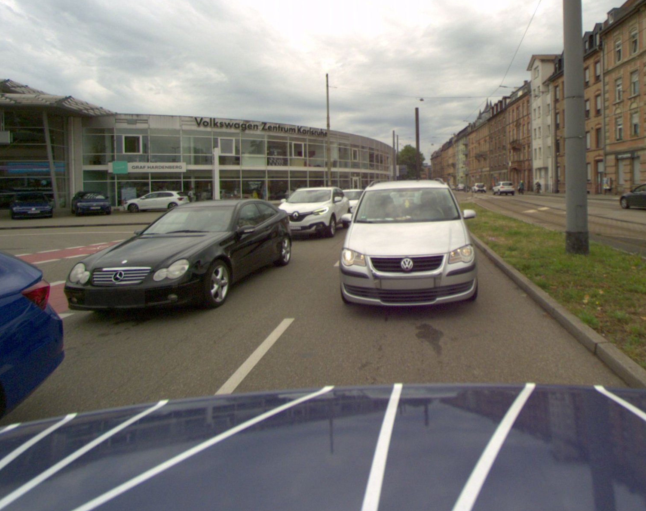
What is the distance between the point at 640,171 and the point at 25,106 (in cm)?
4444

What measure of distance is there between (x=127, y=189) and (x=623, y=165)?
135ft

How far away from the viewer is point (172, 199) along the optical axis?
29.6 m

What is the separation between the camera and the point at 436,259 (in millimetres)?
4443

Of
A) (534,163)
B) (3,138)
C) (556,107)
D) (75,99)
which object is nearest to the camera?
(75,99)

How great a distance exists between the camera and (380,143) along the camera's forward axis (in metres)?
48.7

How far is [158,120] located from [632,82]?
126 feet

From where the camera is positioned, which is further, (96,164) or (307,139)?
(307,139)

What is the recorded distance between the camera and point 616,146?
1178 inches

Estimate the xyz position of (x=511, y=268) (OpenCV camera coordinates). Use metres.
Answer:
(3.39, 0.26, 6.62)

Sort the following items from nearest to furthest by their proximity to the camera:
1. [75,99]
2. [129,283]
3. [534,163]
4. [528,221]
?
[129,283]
[528,221]
[75,99]
[534,163]

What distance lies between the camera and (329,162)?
124 feet

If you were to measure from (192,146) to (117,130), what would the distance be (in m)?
5.20

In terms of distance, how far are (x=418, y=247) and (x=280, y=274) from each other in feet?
13.3

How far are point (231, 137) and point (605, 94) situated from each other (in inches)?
1360

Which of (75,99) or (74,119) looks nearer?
(75,99)

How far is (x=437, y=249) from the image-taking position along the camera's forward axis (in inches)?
179

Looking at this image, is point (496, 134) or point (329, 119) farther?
point (496, 134)

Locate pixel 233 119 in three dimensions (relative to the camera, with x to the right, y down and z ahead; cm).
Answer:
(-718, -1129, 3308)

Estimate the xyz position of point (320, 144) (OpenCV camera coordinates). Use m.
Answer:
(-0.03, -10.91, 38.18)

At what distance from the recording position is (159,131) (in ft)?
108

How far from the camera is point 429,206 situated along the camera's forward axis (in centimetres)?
613

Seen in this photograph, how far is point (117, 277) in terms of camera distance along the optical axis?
531 centimetres
